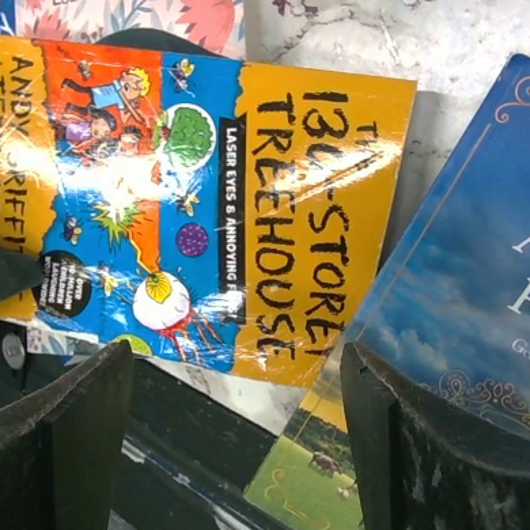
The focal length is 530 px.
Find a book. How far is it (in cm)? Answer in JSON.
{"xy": [199, 200], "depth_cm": 22.2}
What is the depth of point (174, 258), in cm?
22.8
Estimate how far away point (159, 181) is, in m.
0.226
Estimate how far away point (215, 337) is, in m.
0.231
